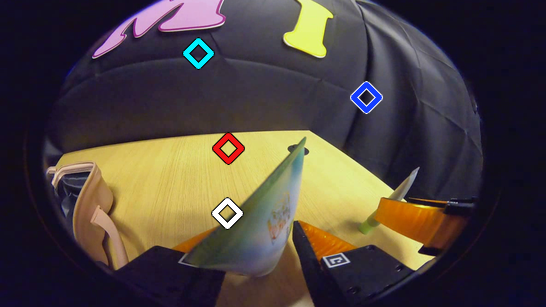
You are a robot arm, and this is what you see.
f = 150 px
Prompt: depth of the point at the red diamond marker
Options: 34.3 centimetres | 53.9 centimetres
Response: 34.3 centimetres

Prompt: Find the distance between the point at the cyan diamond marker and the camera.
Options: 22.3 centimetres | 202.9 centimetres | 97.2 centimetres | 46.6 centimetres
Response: 22.3 centimetres

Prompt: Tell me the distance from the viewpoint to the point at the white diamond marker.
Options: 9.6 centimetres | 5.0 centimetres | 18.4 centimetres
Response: 18.4 centimetres

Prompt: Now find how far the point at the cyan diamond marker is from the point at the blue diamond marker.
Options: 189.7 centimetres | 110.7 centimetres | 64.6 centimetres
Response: 64.6 centimetres

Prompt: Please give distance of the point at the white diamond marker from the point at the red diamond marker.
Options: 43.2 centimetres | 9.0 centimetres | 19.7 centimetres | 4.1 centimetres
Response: 19.7 centimetres

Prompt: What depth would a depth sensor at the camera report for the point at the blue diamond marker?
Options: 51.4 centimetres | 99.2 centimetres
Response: 51.4 centimetres

